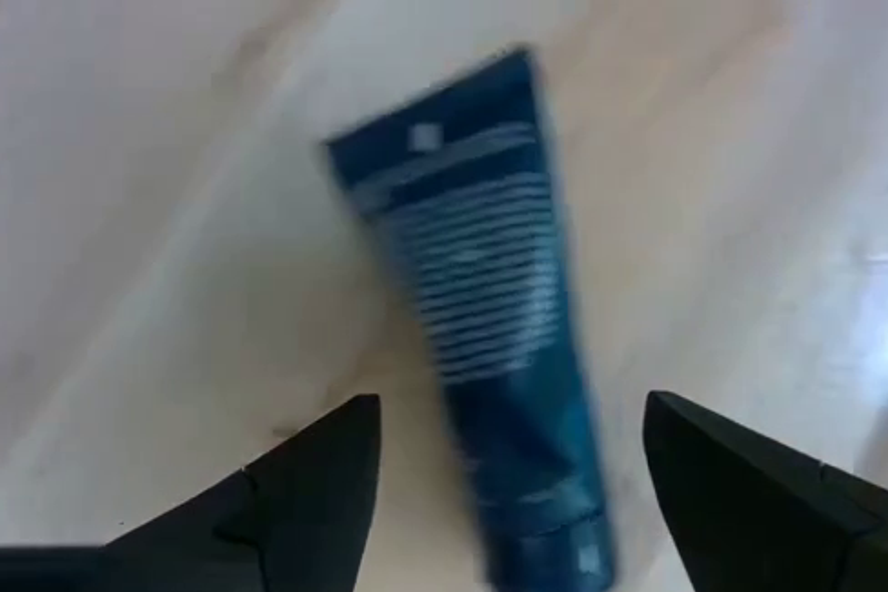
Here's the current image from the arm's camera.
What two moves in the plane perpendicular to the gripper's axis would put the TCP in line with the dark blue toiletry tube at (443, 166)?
Left by 1.5cm, up by 4.6cm.

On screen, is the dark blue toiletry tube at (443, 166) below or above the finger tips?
Above.

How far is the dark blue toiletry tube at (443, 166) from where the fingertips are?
4.8cm.

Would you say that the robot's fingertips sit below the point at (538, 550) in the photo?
No.

